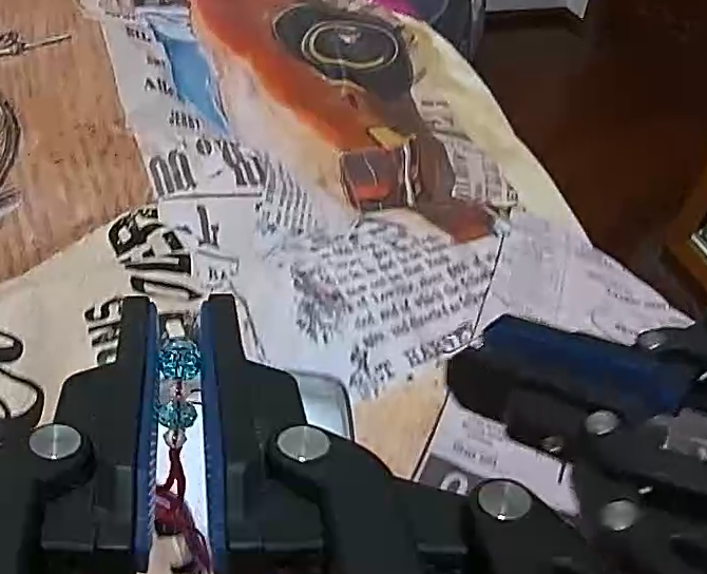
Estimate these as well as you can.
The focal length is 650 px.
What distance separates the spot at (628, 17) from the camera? 1865 mm
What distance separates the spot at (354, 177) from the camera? 573 mm
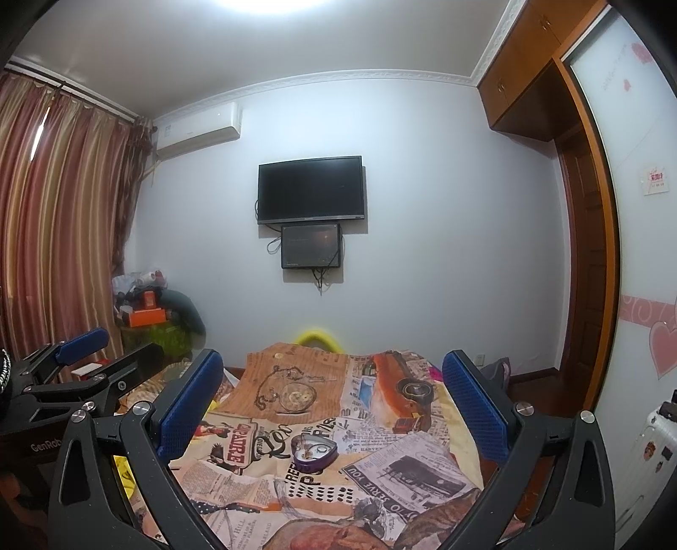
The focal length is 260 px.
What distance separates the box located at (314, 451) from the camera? 469 mm
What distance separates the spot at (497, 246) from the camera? 1573 mm
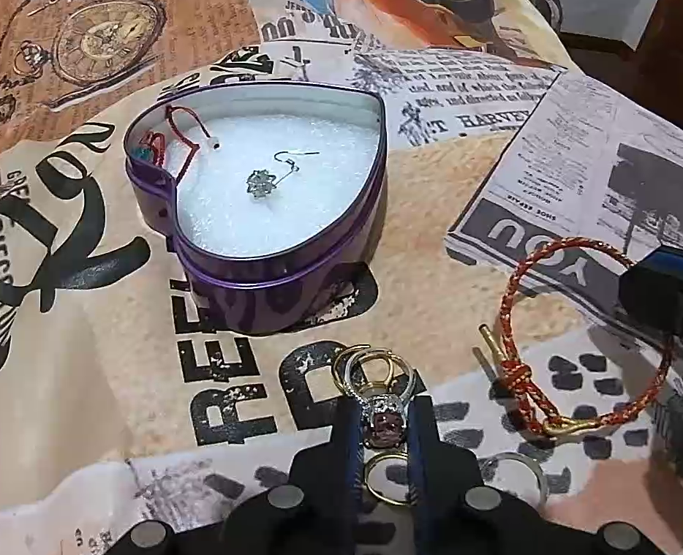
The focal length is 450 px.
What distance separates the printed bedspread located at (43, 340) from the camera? 128 mm
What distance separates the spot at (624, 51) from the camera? 1621 mm
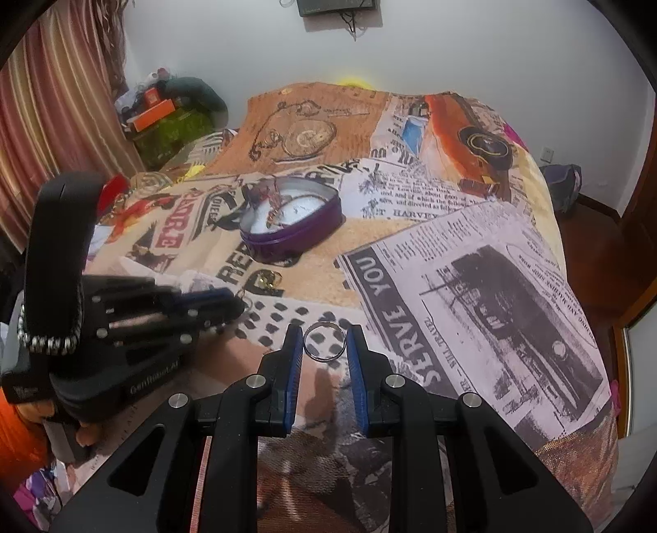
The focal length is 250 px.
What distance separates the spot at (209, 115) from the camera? 1437 mm
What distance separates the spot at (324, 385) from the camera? 147 mm
